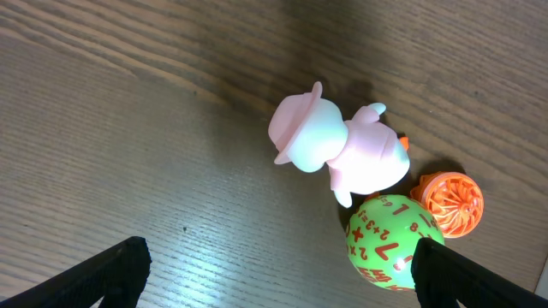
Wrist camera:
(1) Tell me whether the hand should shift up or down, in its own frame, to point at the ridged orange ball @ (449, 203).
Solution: down
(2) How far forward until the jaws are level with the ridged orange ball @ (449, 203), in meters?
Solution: 0.105
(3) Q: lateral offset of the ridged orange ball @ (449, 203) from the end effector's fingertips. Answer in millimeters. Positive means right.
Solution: 136
